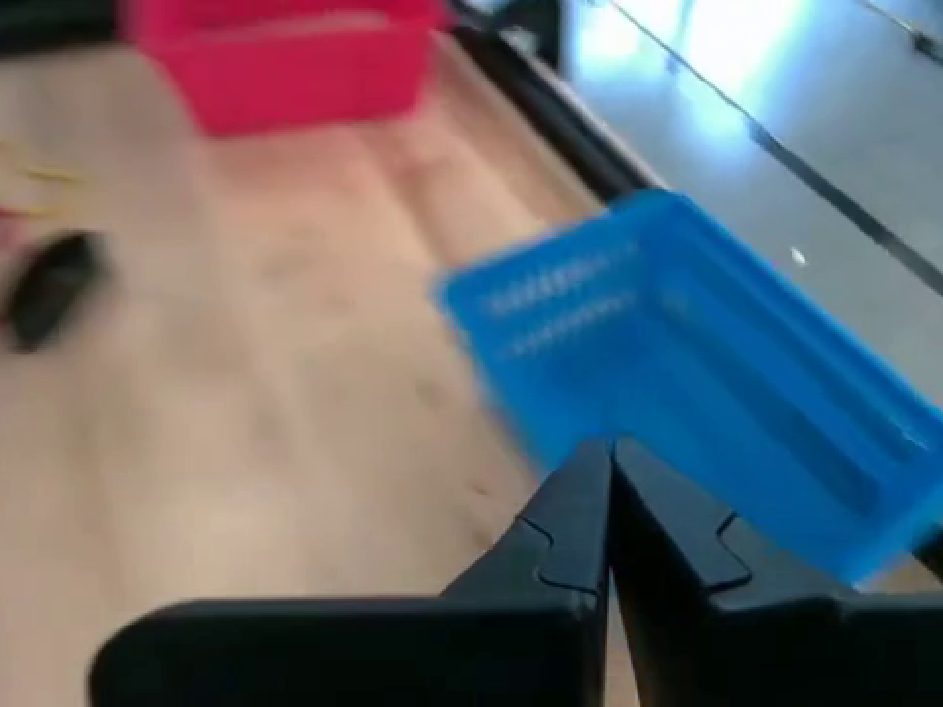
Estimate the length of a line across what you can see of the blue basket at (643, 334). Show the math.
Actual size ≈ 15.0 cm
Edge pixels: (518, 249), (885, 561)
Size in the image = √((885 - 518)² + (561 - 249)²) = 482 px
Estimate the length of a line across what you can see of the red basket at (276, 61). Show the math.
Actual size ≈ 13.2 cm
Edge pixels: (164, 67), (429, 67)
Size in the image = 429 - 164 = 265 px
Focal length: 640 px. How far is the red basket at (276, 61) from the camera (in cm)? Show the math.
Distance = focal length × actual size / size in the image = 640 × 13.2 / 265 = 31.9 cm
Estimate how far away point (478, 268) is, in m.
0.221
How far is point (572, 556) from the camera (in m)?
0.064
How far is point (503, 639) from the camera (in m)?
0.034
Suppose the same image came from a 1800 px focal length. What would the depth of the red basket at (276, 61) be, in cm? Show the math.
Distance = focal length × actual size / size in the image = 1800 × 13.2 / 265 = 89.7 cm
